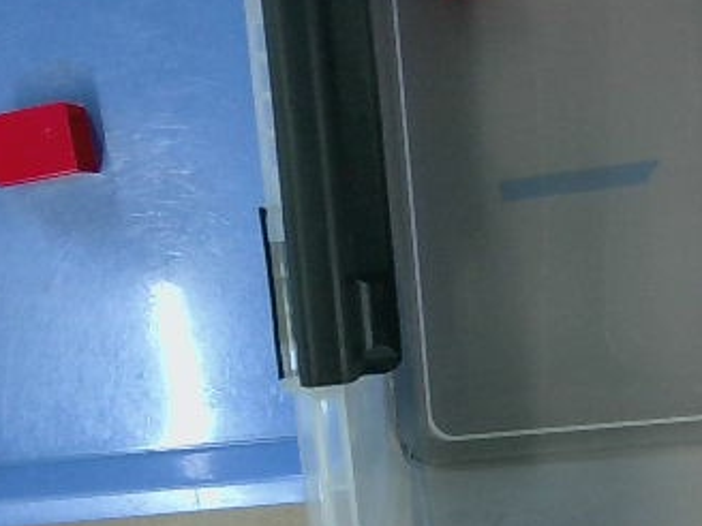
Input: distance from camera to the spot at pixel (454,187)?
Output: 46.3 centimeters
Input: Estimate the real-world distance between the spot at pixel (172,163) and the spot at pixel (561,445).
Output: 22.9 centimeters
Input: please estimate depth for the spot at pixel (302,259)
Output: 29.3 centimeters
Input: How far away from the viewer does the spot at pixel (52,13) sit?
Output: 46.3 centimeters
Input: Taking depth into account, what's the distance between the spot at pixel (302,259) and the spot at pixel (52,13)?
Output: 23.9 centimeters
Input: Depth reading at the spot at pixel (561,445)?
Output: 47.4 centimeters
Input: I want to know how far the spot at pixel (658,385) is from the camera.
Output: 47.0 centimeters
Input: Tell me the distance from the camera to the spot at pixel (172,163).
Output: 46.7 centimeters
